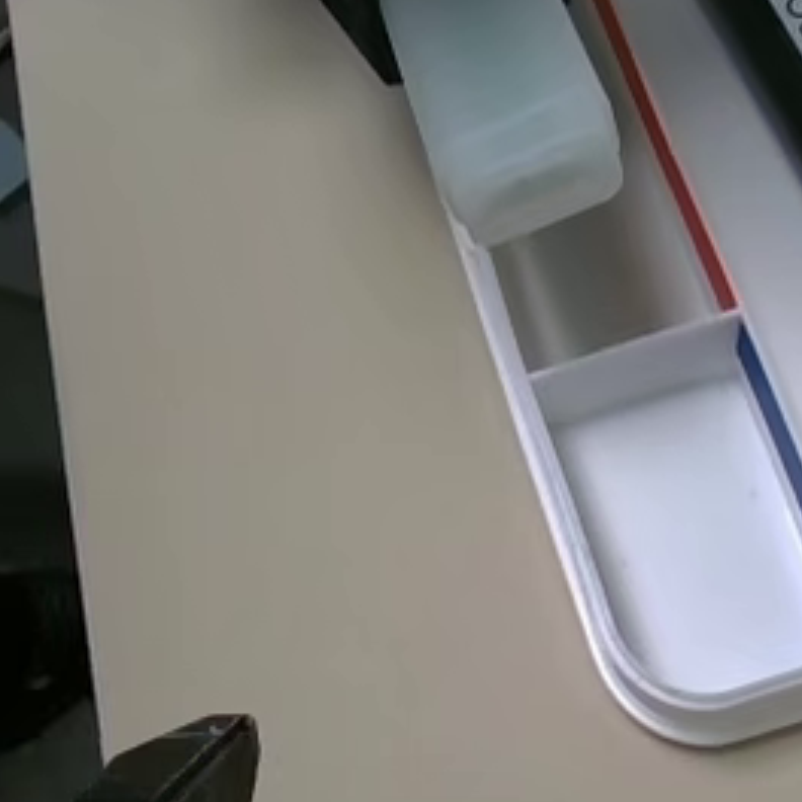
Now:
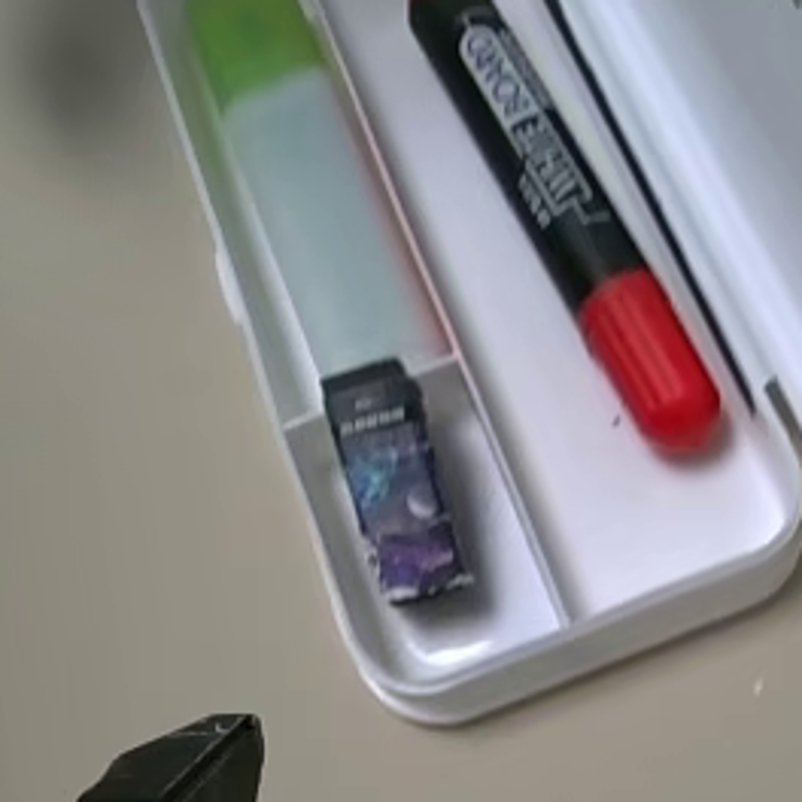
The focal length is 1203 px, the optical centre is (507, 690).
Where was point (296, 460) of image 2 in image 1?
[533, 417]
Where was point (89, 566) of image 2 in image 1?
[267, 524]
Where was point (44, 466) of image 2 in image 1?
[214, 401]
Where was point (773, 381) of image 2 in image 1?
out of view
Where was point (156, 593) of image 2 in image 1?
[348, 563]
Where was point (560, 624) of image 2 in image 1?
out of view
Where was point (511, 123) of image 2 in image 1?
out of view
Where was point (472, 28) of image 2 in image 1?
out of view
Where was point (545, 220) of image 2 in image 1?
out of view
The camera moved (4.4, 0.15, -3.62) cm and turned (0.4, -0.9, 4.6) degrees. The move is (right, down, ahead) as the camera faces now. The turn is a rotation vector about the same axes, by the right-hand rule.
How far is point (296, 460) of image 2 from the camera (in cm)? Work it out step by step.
Same point in image 1: (533, 417)
Lens distortion: small
Without the rotation = (533, 417) rotated by (-0.4, 0.9, -4.6) degrees = (530, 424)
Parallax in x = 530 - 296 = 234 px
Pixels from centre = 530 - 507 = 23 px
Depth = (focal length * move right - pixels from centre * move ahead) / parallax = (1203 * 4.4 - 23 * (-3.62)) / 234 = (5293.2 - (-83.26)) / 234 = 5376.46 / 234 = 23.0 cm
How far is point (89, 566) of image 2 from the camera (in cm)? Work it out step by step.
Same point in image 1: (267, 524)
Lens distortion: small
Without the rotation = (267, 524) rotated by (-0.4, 0.9, -4.6) degrees = (275, 552)
Parallax in x = 275 - 89 = 186 px
Pixels from centre = 275 - 507 = -232 px
Depth = (focal length * move right - pixels from centre * move ahead) / parallax = (1203 * 4.4 - (-232) * (-3.62)) / 186 = (5293.2 - 839.84) / 186 = 4453.36 / 186 = 23.9 cm
